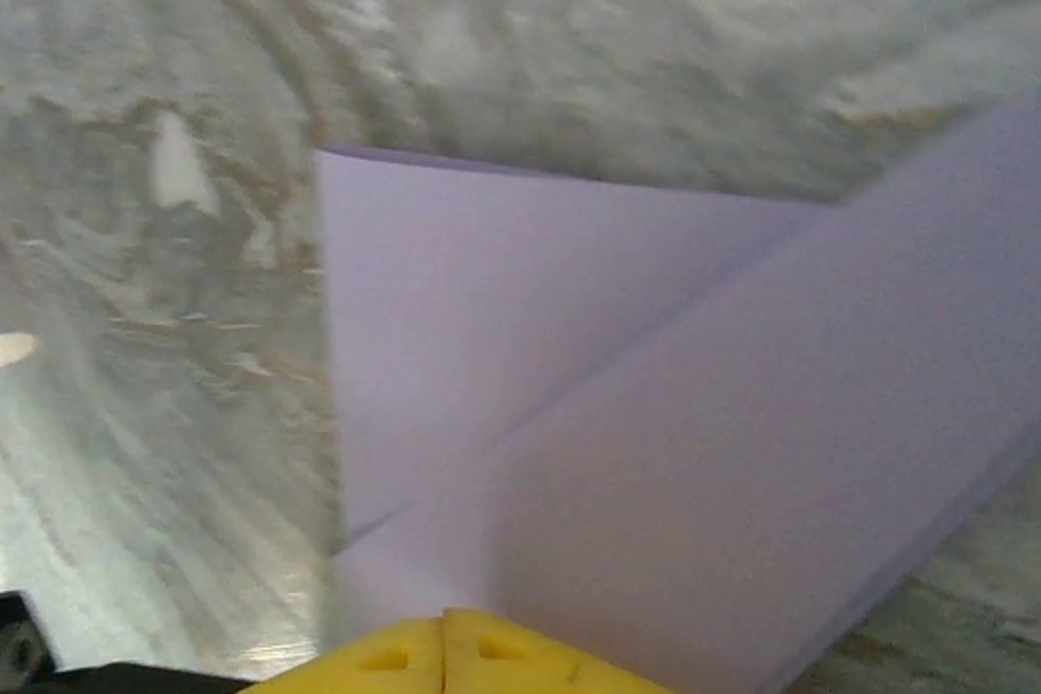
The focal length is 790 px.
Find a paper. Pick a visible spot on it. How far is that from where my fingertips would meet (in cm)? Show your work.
Where the fingertips would meet: pixel (443, 654), depth ≈ 9.3 cm
Paper: pixel (721, 497), depth ≈ 7.6 cm
Forward = object depth - fingertip depth = 7.6 - 9.3 = -1.7 cm
Right of the fingertips ≈ 2.7 cm
Down from the fingertips ≈ -2.2 cm
Distance = √(forward² + right² + down²) = √((-1.7)² + 2.7² + (-2.2)²) = 3.9 cm
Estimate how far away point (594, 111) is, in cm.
7.8
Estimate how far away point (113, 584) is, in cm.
22.5
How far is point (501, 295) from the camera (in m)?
0.09
